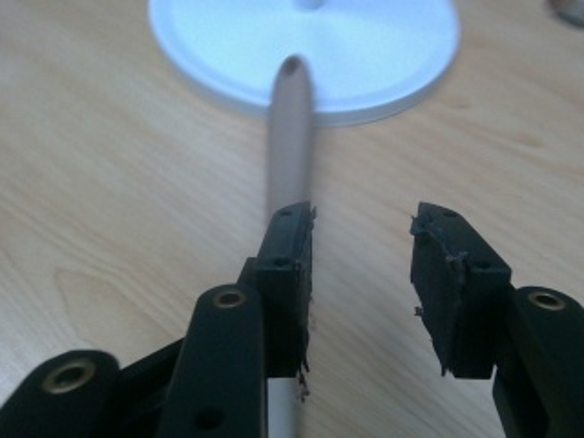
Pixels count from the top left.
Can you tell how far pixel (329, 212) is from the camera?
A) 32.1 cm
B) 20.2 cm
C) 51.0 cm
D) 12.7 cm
B) 20.2 cm
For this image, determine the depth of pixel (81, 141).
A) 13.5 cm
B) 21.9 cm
B) 21.9 cm
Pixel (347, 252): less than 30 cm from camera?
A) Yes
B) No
A) Yes
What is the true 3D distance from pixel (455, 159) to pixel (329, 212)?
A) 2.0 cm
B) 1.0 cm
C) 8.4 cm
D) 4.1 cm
C) 8.4 cm
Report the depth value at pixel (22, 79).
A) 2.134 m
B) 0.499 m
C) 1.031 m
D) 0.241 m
D) 0.241 m
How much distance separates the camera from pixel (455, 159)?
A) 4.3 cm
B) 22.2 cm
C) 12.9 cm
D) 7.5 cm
B) 22.2 cm
